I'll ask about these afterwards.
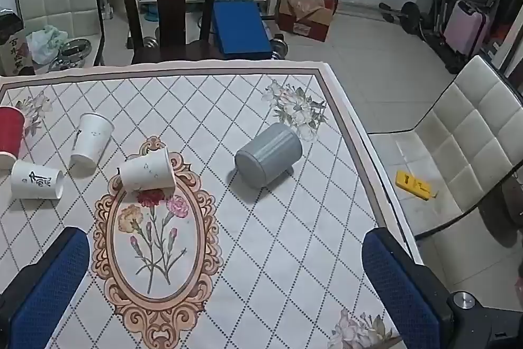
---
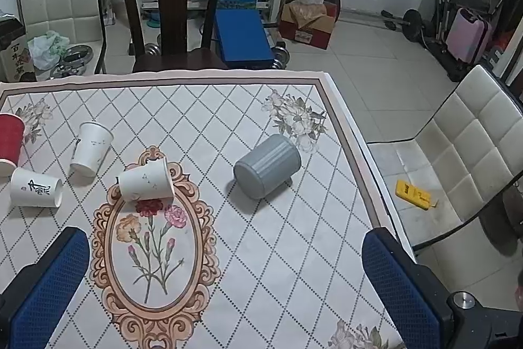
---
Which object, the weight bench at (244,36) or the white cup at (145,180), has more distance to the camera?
weight bench

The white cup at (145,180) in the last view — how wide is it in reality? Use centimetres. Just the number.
5.8

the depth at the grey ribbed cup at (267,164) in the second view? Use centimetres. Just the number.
54.6

